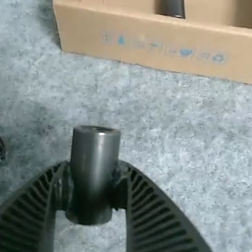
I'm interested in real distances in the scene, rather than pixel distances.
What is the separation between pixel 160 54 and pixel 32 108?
0.318 ft

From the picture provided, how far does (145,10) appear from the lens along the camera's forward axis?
0.826 ft

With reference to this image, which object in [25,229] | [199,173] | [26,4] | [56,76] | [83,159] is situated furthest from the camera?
[26,4]

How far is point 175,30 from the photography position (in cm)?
18.8

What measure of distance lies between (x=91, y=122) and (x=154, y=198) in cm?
11.1

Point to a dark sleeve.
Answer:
(94, 149)

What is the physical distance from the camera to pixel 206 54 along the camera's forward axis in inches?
8.08

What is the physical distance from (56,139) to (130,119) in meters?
0.05

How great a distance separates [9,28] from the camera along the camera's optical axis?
23.5 cm

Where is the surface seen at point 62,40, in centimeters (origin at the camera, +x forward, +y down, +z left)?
(21.9, -6.2, 4.7)

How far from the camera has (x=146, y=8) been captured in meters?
0.25

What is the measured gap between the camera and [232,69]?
0.21 m

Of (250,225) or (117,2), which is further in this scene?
(117,2)

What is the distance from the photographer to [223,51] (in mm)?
200

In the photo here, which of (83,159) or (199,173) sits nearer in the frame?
(83,159)

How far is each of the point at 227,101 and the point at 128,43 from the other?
0.267 feet

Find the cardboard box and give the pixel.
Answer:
[168,51]

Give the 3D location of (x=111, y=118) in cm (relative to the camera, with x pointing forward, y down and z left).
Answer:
(20.9, -0.5, 1.0)

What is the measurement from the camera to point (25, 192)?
0.329 feet
